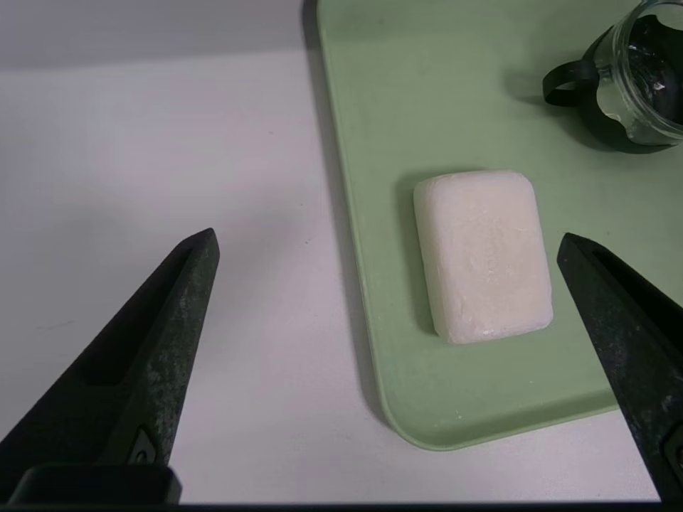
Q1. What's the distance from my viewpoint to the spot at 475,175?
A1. 23.4 centimetres

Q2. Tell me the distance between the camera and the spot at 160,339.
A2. 8.4 centimetres

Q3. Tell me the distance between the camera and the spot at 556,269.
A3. 26.1 centimetres

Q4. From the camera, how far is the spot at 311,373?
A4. 23.7 centimetres

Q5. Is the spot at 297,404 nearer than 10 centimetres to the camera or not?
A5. no

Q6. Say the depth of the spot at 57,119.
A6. 23.3 centimetres

